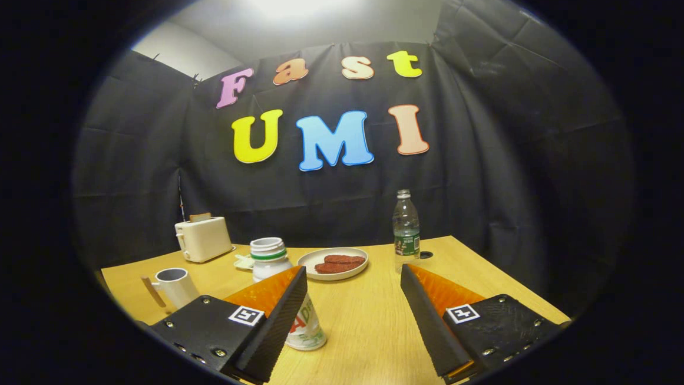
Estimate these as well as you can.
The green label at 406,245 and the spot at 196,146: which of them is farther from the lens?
the spot at 196,146

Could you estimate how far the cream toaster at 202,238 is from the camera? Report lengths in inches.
21.6 inches

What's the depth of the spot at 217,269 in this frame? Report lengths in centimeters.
48.3 centimeters

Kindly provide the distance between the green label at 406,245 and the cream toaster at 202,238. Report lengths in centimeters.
67.0 centimeters

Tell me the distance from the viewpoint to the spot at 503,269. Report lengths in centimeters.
54.6 centimeters

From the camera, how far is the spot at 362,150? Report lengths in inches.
33.9 inches

